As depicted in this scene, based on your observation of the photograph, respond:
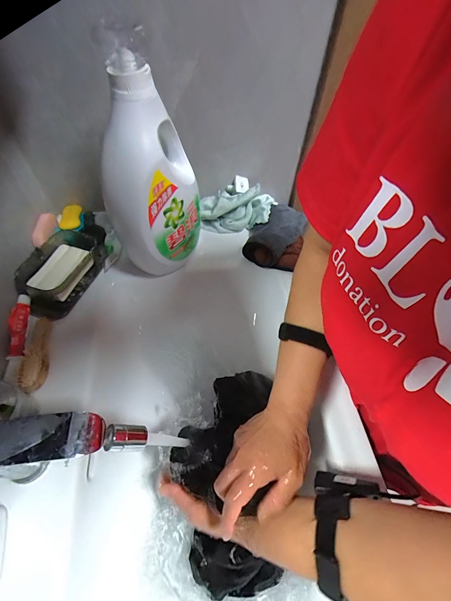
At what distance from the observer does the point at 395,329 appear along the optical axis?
19.5cm

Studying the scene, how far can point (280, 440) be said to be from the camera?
0.31 m

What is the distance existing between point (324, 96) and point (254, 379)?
1.660 feet

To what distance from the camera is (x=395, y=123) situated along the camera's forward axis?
0.17 metres

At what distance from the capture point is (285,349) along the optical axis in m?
0.36

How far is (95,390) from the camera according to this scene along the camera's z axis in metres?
0.46

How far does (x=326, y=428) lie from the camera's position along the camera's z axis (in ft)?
1.29

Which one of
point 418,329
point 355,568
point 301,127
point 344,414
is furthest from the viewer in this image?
point 301,127

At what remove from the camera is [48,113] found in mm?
496

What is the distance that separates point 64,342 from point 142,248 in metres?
0.23

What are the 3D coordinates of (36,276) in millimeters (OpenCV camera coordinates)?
(-319, -40, 465)

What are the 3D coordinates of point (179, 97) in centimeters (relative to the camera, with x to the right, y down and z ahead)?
(-7.8, -34.4, 46.6)

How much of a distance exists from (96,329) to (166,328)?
0.13 metres

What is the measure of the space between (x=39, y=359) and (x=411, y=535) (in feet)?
1.60

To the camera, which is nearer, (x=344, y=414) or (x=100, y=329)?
(x=344, y=414)

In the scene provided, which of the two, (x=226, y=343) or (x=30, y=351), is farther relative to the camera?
(x=226, y=343)

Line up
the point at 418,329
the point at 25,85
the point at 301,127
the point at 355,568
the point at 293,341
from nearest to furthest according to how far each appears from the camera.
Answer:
the point at 418,329 → the point at 355,568 → the point at 293,341 → the point at 25,85 → the point at 301,127

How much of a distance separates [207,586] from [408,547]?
0.28 meters

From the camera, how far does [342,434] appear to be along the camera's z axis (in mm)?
385

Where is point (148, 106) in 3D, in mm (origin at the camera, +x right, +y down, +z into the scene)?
(-95, -239, 339)

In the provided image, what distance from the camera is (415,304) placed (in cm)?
17.9

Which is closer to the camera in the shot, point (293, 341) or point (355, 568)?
point (355, 568)

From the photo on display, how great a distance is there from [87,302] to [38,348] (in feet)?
0.36
